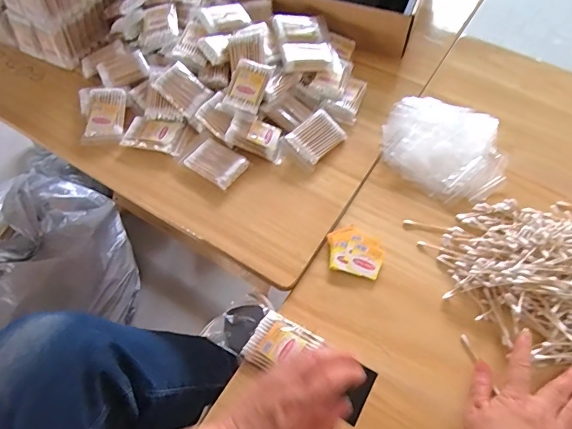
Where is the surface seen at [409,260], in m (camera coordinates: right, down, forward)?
(0.159, 0.059, 0.528)

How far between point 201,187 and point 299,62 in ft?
0.814

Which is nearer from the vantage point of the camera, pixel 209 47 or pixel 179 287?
pixel 209 47

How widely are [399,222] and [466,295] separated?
0.406 ft

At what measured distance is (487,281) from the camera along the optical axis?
0.492 meters

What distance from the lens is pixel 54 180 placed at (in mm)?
1062

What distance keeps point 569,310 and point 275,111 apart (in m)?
0.461

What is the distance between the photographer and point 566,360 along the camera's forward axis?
0.458 m

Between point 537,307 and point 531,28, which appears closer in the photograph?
point 537,307

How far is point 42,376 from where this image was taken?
1.215 ft

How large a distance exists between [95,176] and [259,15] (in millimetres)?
382

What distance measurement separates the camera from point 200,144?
2.026 ft

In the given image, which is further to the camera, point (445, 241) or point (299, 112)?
point (299, 112)

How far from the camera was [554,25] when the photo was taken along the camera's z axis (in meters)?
1.671

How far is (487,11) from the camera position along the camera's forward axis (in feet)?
5.616

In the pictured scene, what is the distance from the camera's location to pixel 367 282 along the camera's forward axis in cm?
51.4

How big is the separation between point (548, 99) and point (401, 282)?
441 mm

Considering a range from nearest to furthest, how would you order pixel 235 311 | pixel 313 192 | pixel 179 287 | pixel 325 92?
1. pixel 235 311
2. pixel 313 192
3. pixel 325 92
4. pixel 179 287

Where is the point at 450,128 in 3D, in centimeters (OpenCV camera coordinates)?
(24.5, -12.8, 61.0)

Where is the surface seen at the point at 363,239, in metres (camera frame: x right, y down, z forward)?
(0.100, 0.032, 0.536)

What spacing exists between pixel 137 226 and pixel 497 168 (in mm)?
909

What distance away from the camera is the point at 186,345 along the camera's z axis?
1.932ft

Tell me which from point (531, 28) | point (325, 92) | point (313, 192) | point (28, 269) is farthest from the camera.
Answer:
point (531, 28)
